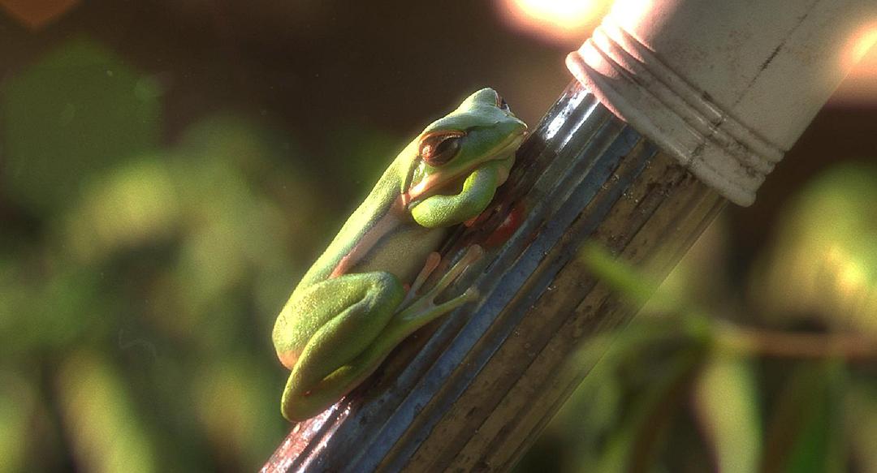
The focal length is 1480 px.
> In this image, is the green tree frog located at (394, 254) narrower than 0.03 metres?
Yep.
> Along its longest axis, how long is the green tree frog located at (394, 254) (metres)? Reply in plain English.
The object referred to as the green tree frog located at (394, 254) is roughly 0.050 metres long.
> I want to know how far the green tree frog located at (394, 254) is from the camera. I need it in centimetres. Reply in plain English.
The range from the camera to the green tree frog located at (394, 254) is 19.7 centimetres.
